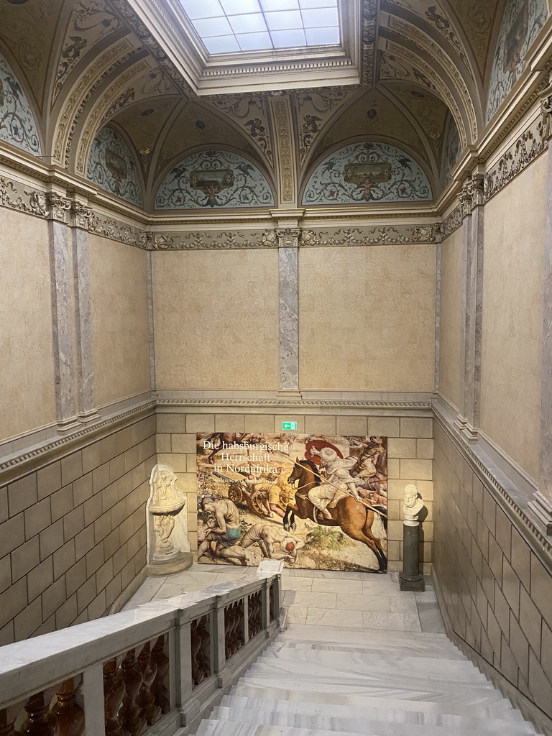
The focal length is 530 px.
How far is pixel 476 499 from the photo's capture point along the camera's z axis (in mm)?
6410

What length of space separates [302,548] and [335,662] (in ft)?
17.1

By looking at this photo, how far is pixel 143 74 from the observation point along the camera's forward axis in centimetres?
783

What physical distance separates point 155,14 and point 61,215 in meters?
2.85

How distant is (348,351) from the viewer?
34.7 ft

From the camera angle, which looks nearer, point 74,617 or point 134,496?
point 74,617

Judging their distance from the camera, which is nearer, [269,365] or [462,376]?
[462,376]

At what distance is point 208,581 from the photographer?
10.3 meters

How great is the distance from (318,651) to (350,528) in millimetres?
4723

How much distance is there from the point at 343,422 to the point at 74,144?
21.9 ft

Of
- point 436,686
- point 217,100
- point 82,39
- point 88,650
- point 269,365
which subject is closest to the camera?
point 88,650

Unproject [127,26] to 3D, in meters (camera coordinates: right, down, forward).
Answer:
(-1.86, -4.29, 6.71)

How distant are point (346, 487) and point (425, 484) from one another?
1.54 meters

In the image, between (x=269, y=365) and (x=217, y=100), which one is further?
(x=269, y=365)

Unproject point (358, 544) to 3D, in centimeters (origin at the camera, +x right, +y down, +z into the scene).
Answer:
(163, 350, 1060)

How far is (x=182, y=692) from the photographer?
353 cm

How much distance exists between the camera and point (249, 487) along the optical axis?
10.9 metres

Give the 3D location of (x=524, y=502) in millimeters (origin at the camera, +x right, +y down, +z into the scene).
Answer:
(2142, 1156, 4613)

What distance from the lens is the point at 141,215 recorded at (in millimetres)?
10312

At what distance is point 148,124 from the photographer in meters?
9.94

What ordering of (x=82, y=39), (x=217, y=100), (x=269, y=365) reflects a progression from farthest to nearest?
(x=269, y=365) → (x=217, y=100) → (x=82, y=39)

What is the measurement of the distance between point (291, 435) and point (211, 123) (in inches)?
242

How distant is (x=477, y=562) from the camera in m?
6.34
